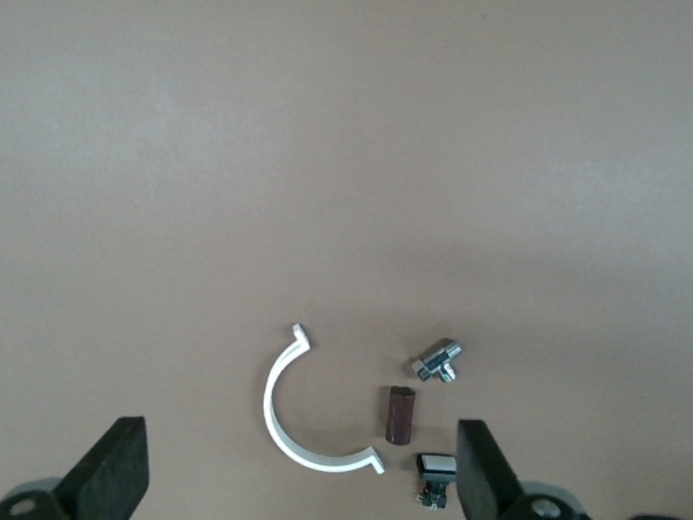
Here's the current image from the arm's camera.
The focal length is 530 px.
What's the 3D distance the spot at pixel (75, 277) to the spot at pixel (495, 221)?
48.3 cm
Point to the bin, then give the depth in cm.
Bin not found
